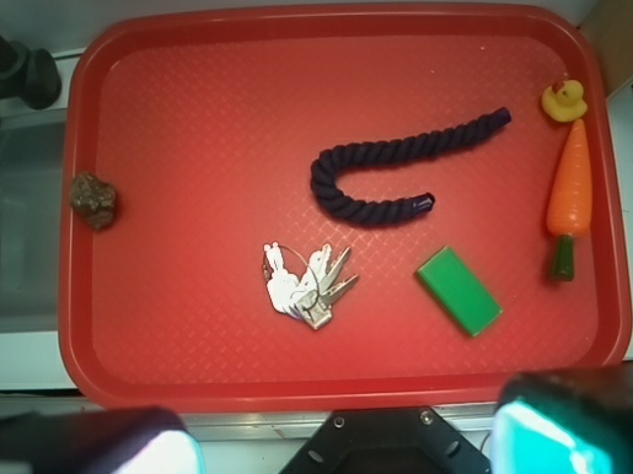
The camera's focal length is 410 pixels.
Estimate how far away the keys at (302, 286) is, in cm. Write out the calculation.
Physical span ≈ 5.9 cm
Opposite edges: (267, 286), (349, 287)
Apparent span = √((349 - 267)² + (287 - 286)²) = 82 px
Depth = focal length · physical span / apparent span = 410 · 5.9 / 82 = 29.5 cm
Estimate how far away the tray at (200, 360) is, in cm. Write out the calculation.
Physical span ≈ 40.7 cm
Opposite edges: (62, 212), (618, 202)
Apparent span = √((618 - 62)² + (212 - 202)²) = 556 px
Depth = focal length · physical span / apparent span = 410 · 40.7 / 556 = 30.0 cm
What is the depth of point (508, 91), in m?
0.313
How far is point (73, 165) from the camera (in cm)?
28.8
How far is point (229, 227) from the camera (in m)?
0.297
